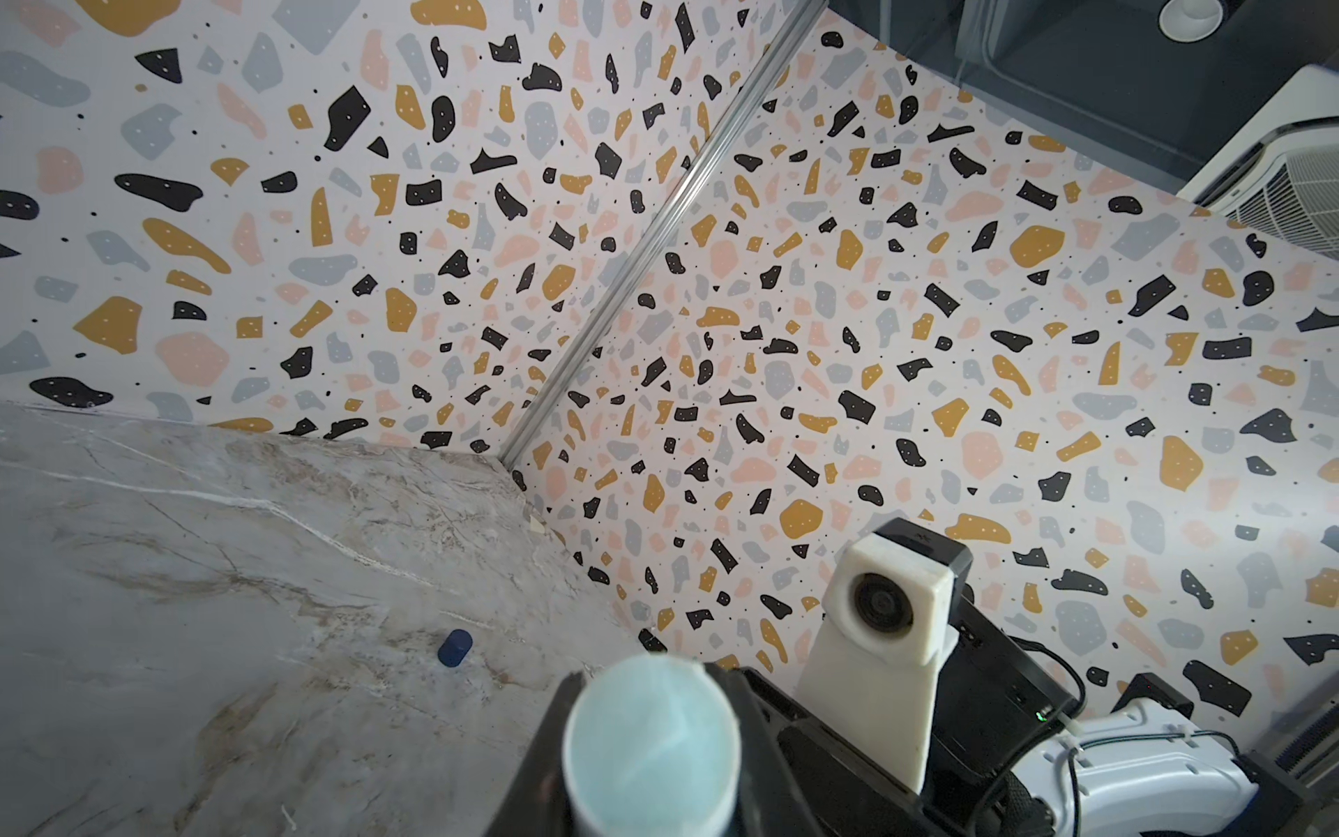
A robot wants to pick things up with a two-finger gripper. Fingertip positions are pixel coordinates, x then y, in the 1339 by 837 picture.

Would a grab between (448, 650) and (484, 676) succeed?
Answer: No

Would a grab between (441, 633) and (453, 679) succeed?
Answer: Yes

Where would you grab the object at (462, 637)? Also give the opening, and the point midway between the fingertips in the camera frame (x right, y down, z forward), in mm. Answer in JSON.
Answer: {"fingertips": [[432, 642], [468, 668]], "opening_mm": 44, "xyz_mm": [-214, 204, 479]}

